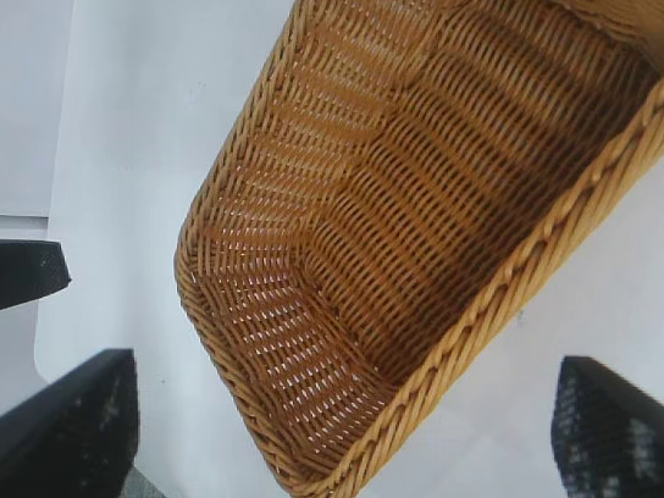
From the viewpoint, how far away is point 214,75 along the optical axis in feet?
1.628

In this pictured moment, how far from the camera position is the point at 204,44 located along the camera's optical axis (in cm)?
50.5

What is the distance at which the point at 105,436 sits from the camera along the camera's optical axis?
0.107 metres

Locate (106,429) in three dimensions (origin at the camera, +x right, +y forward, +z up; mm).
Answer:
(-38, 107, -30)

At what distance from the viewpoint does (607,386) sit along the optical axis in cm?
10.3

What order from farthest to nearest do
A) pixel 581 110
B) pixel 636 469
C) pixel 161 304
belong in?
1. pixel 161 304
2. pixel 581 110
3. pixel 636 469

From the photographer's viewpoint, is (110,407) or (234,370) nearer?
(110,407)

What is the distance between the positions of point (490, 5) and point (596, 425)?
0.278m

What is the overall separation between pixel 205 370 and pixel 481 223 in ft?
0.913

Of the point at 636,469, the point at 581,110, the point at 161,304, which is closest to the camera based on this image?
the point at 636,469

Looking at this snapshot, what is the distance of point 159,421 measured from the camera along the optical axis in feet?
1.828

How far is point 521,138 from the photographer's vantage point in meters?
0.314

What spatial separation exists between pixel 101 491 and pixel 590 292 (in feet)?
0.804

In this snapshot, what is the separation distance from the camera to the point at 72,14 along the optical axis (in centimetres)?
66.8

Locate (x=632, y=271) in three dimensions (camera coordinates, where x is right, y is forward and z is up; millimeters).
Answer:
(135, 279, -10)

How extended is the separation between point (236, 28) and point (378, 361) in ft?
0.906

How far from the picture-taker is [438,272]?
0.348 meters

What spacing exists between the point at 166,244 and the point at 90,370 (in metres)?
0.452

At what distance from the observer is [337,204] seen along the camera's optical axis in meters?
0.397

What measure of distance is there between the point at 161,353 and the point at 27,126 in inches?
12.32

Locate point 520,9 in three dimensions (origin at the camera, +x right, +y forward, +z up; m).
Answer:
(0.097, 0.317, 0.123)

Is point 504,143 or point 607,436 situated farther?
point 504,143

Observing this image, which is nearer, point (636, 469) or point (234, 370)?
point (636, 469)
